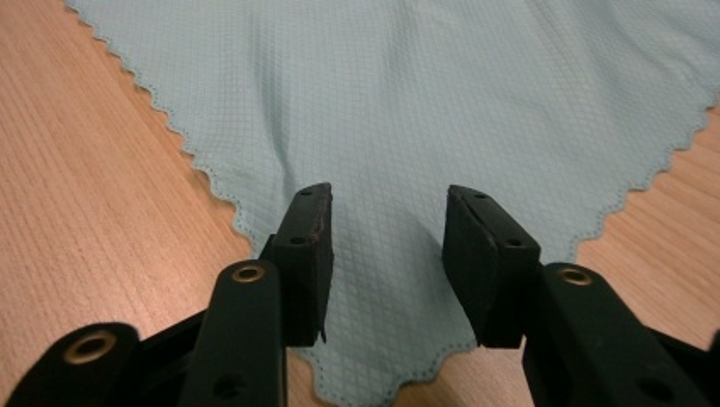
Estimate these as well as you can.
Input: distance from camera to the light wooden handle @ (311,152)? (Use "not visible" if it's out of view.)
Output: not visible
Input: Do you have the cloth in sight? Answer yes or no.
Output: yes
